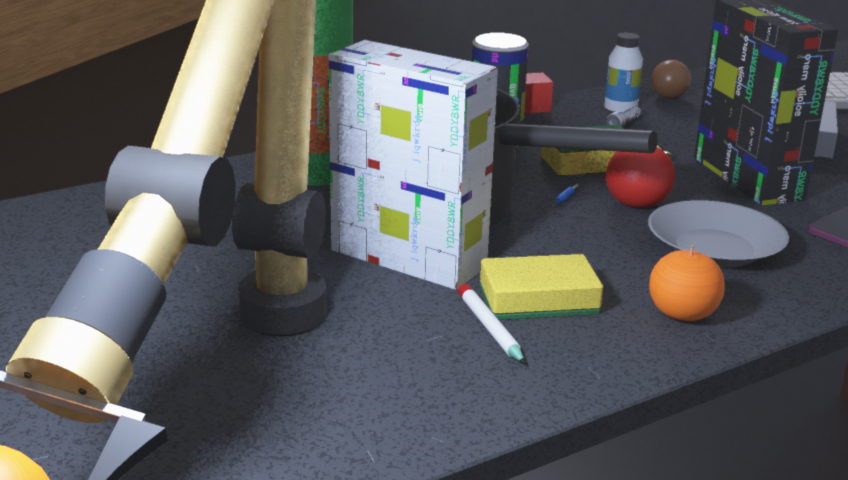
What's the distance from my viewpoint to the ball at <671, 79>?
The ball at <671, 79> sits about 157.6 centimetres away.
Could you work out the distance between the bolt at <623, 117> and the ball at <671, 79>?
15.0 centimetres or so.
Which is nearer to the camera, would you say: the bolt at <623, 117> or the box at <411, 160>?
The box is the nearer one.
